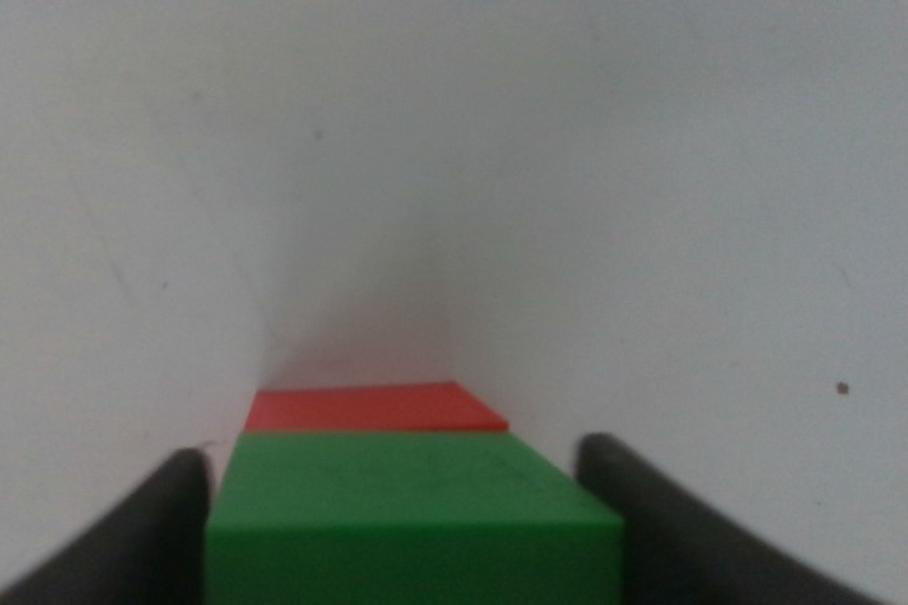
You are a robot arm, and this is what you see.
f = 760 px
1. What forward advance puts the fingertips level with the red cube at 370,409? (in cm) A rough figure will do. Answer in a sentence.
Projected onto the approach axis, the distance from the fingertips to the red cube at 370,409 comes to 5 cm.
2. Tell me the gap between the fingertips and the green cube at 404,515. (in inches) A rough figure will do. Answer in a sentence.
The distance separating the green cube at 404,515 from the fingertips is 1 in.
